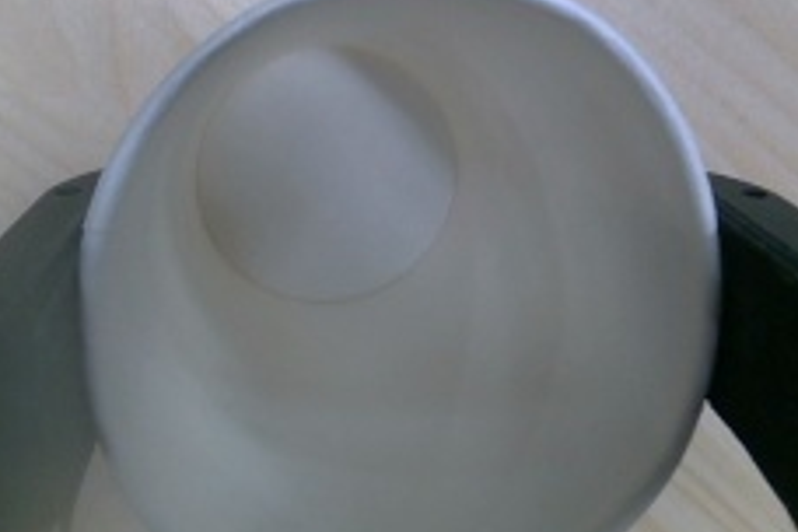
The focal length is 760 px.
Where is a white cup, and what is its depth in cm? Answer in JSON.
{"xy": [400, 264], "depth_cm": 16.0}
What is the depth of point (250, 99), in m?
0.153
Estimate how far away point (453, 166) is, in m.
0.156
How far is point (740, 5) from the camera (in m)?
0.160
